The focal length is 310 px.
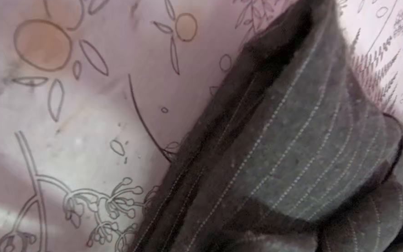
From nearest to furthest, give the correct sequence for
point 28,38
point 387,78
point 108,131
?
point 28,38
point 108,131
point 387,78

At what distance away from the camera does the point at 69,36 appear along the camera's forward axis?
7.8cm

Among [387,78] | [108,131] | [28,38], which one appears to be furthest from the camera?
[387,78]

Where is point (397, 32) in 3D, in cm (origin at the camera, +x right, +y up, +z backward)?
(12.5, 5.4, -20.0)

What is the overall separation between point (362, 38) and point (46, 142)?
0.167 meters

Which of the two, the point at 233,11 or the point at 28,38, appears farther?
the point at 233,11

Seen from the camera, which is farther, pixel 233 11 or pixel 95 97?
pixel 233 11

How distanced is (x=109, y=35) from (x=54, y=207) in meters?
0.050

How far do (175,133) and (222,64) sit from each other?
1.16 inches

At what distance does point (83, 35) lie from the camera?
0.080 metres

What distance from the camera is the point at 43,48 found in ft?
0.245

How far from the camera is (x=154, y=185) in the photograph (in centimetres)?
11.4

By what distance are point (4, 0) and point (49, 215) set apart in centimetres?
5.6

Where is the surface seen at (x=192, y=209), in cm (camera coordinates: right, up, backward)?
(-0.3, -2.8, -10.8)

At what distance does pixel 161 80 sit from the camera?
0.325ft

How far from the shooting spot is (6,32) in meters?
0.069

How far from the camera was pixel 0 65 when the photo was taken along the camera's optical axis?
0.070m

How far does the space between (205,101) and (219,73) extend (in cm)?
1.1

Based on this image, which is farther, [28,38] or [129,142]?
[129,142]

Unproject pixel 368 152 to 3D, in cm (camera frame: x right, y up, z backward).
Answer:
(8.4, -1.3, -15.6)

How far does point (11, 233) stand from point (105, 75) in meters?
0.050

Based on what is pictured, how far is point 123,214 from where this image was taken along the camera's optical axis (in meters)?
0.109

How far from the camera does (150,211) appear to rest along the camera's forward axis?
0.385 feet
